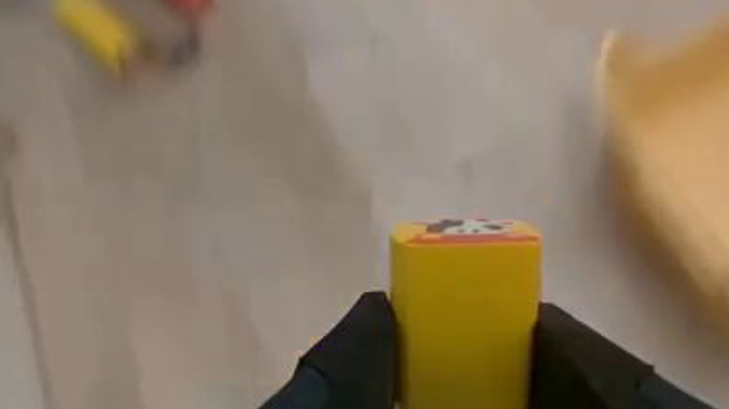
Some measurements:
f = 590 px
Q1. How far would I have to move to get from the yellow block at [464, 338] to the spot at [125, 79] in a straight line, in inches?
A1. 14 in.

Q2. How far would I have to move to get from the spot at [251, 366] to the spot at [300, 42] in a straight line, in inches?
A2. 7 in.

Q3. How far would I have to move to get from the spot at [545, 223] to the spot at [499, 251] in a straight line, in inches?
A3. 8 in.

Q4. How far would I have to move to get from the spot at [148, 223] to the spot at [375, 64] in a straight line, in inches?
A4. 6 in.

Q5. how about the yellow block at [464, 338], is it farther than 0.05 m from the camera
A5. Yes.

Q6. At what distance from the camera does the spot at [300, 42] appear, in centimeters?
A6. 35 cm.

